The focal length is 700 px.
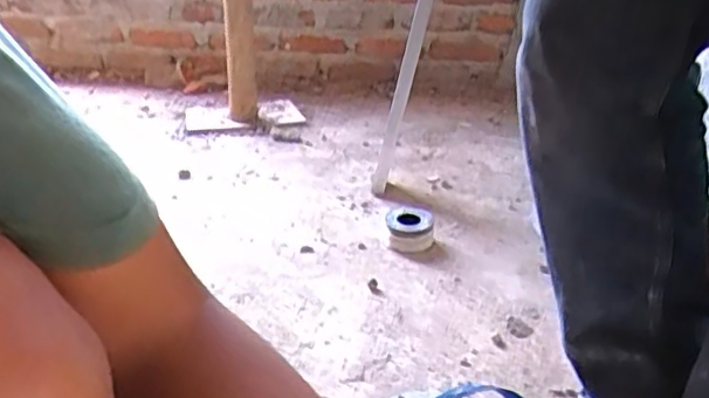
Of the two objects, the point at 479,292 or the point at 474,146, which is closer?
the point at 479,292

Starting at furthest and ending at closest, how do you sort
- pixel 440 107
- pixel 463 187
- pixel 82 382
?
pixel 440 107 → pixel 463 187 → pixel 82 382

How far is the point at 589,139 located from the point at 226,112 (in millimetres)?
1202

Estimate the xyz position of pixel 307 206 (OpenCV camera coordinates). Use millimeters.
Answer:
(-85, 14, 1264)

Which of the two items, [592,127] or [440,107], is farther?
[440,107]

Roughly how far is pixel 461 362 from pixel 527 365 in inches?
3.35

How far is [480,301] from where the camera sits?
1.009m

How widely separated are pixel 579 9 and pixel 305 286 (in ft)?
2.255

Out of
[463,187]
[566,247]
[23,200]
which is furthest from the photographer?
[463,187]

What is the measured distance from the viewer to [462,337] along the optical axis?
3.072 ft

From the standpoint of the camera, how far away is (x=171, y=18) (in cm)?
180.6

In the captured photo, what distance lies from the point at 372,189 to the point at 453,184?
0.157m

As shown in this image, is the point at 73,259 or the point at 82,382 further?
the point at 73,259

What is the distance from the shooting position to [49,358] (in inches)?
7.73

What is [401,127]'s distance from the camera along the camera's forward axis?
149.9cm

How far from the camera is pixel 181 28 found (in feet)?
5.914

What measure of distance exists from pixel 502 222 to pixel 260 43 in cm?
89.3

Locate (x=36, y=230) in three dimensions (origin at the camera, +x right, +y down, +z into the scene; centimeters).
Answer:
(-10.6, 1.0, 23.6)

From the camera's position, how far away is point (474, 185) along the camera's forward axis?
134.1 centimetres

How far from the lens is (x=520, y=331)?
0.948m

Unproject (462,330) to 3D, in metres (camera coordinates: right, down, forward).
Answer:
(0.148, 0.180, 0.951)

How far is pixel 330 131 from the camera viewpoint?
5.296 feet

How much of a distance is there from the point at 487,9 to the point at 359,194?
24.27 inches
